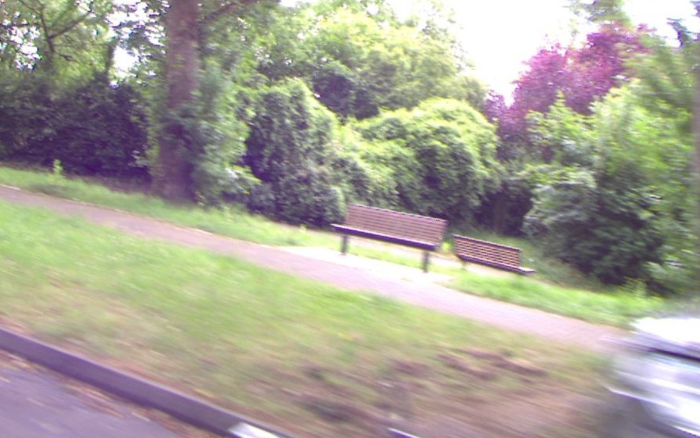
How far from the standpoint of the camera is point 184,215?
13726 millimetres

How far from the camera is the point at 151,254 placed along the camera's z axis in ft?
27.1

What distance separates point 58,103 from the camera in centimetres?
2263

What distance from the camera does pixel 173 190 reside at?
15390 mm

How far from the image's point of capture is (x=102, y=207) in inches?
520

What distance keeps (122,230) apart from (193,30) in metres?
6.94

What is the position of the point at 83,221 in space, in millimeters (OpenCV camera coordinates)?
(-3638, 43, 10080)

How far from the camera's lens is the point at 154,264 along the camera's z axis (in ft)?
26.3

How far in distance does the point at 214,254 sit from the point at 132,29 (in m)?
12.3

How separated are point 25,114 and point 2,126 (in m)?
0.92

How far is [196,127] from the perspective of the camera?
49.0ft

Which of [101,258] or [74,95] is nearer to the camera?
[101,258]

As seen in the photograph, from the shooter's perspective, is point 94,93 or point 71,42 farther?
point 71,42

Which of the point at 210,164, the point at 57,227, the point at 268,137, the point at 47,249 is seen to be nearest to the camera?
the point at 47,249

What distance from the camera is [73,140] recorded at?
22.3m

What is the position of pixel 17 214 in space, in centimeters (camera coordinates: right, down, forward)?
(-441, -4, 973)

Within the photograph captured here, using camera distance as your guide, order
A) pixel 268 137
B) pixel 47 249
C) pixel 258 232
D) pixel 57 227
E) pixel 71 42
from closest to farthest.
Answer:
1. pixel 47 249
2. pixel 57 227
3. pixel 258 232
4. pixel 268 137
5. pixel 71 42

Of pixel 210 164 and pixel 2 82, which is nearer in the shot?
pixel 210 164

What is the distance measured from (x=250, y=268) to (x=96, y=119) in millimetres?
15177

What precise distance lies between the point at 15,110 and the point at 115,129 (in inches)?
125

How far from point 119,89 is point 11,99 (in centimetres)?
334

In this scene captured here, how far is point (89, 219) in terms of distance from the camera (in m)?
10.2

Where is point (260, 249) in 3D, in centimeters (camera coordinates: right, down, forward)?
(-140, 43, 1144)
